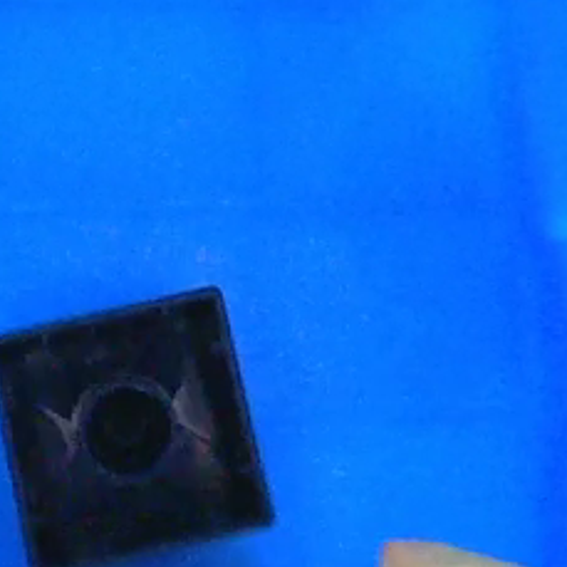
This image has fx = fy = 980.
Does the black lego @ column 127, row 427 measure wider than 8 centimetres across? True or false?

False.

